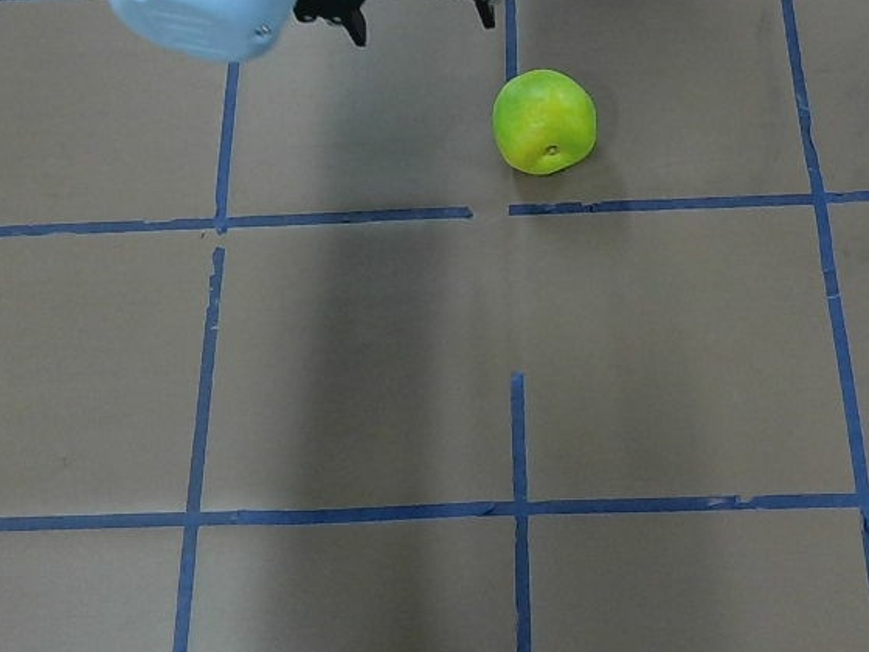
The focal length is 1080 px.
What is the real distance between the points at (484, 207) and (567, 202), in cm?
6.7
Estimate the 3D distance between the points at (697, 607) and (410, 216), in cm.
36.9
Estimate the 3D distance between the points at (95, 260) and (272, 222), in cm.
14.7
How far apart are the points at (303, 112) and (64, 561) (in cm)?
40.1
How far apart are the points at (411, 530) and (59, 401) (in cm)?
29.4
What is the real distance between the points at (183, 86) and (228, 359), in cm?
25.9
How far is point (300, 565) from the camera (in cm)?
77.5
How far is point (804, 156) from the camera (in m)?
0.892
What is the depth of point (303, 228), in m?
0.890
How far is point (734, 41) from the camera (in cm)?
94.0
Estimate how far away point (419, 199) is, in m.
0.896
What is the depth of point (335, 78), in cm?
94.6
